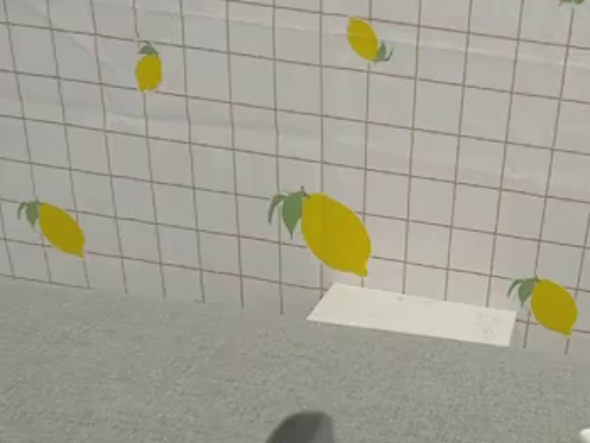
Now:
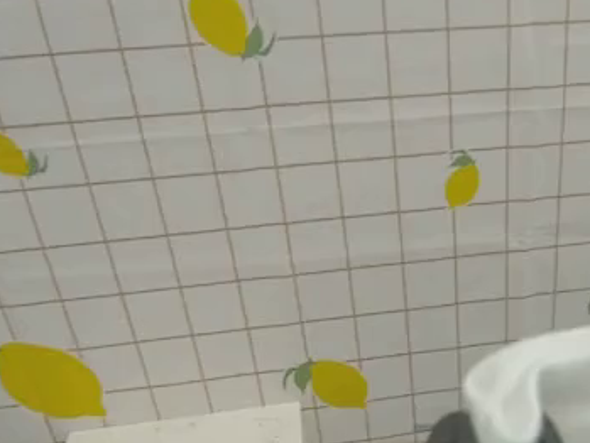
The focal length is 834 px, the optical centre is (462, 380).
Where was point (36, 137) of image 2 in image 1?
[390, 32]
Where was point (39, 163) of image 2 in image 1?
[386, 53]
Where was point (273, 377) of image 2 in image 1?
[502, 283]
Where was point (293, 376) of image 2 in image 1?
[518, 287]
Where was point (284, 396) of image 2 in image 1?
[506, 303]
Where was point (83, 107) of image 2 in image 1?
[431, 15]
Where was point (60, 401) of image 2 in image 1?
[336, 253]
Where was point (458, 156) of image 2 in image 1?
out of view
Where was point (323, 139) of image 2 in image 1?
out of view
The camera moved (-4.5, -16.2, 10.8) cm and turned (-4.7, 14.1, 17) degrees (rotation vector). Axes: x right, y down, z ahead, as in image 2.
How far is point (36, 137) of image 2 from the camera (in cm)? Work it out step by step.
In image 1: (390, 32)
Lens distortion: small
With the camera's turn undone = (390, 32) rotated by (4.7, -14.1, -17) degrees = (46, -6)
Shift in y = -6 − 137 = -143 px
Pixels from centre = -6 − 380 = -386 px
Depth = (focal length × move down − pixels from centre × move ahead) / shift = (834 × (-16.2) − (-386) × 10.8) / (-143) = (-13510.8 − (-4168.8)) / (-143) = -9342 / (-143) = 65.3 cm
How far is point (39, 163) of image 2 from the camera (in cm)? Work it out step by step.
In image 1: (386, 53)
Lens distortion: small
With the camera's turn undone = (386, 53) rotated by (4.7, -14.1, -17) degrees = (49, 18)
Shift in y = 18 − 163 = -145 px
Pixels from centre = 18 − 380 = -362 px
Depth = (focal length × move down − pixels from centre × move ahead) / shift = (834 × (-16.2) − (-362) × 10.8) / (-145) = (-13510.8 − (-3909.6)) / (-145) = -9601.2 / (-145) = 66.2 cm
